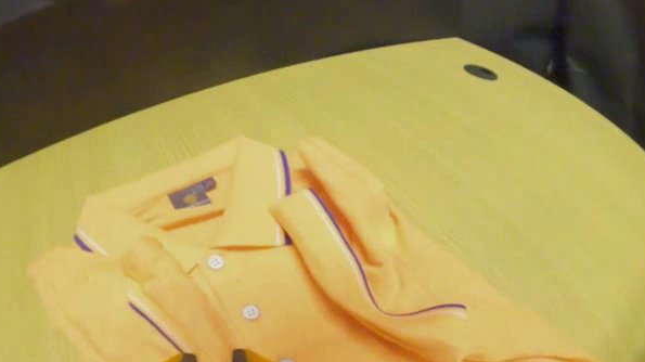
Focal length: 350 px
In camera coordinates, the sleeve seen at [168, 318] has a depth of 15.5 centimeters.
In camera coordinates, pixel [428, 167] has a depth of 30.6 centimeters.
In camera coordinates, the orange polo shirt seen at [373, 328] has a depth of 16.8 centimeters.
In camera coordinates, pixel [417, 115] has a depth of 37.8 centimeters.
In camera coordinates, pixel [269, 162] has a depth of 26.8 centimeters.
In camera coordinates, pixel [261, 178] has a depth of 25.4 centimeters.
